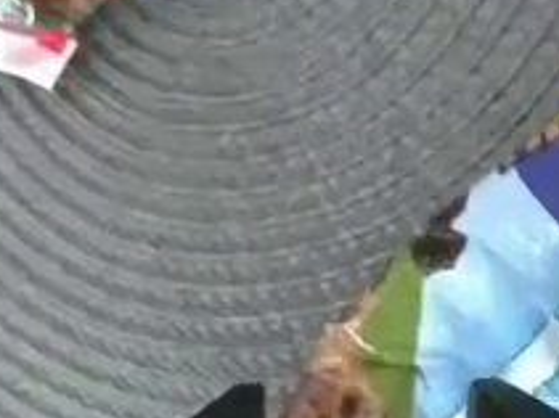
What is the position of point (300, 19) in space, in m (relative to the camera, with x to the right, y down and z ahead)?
(0.003, -0.032, 0.148)

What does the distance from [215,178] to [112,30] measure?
3.6cm

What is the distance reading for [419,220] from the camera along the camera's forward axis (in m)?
0.138

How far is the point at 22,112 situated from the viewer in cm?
16.8

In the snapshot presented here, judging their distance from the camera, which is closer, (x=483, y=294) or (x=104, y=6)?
(x=483, y=294)

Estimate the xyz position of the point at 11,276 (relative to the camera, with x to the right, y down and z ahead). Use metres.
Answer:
(-0.053, 0.013, 0.167)

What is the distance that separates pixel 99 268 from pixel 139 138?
25 millimetres

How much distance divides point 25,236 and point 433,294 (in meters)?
0.087

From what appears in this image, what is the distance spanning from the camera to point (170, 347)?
0.153m

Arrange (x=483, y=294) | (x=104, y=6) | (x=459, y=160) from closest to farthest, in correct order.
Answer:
(x=483, y=294), (x=459, y=160), (x=104, y=6)

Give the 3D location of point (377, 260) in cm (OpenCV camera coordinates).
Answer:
(1.6, 0.9, 14.0)

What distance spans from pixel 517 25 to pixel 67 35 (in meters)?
0.079

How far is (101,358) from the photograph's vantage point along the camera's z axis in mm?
158

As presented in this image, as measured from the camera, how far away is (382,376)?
11.2 cm

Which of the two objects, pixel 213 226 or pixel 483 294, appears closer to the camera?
pixel 483 294

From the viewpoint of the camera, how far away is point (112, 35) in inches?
6.38

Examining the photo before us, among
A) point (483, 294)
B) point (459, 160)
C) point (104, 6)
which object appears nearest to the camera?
point (483, 294)

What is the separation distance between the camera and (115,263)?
15.8 centimetres

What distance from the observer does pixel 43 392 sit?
6.38 inches

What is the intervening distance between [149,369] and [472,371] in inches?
2.58

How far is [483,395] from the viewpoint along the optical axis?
102 millimetres

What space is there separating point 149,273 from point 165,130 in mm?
26
